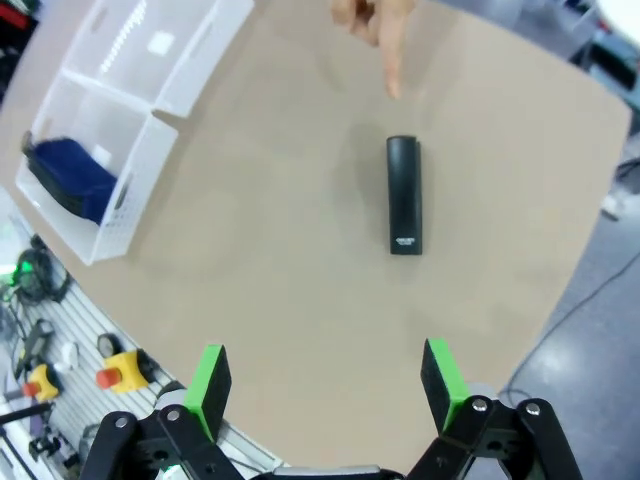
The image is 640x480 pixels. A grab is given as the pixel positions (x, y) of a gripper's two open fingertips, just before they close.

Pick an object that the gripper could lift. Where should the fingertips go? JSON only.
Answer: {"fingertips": [[380, 199], [431, 198]]}

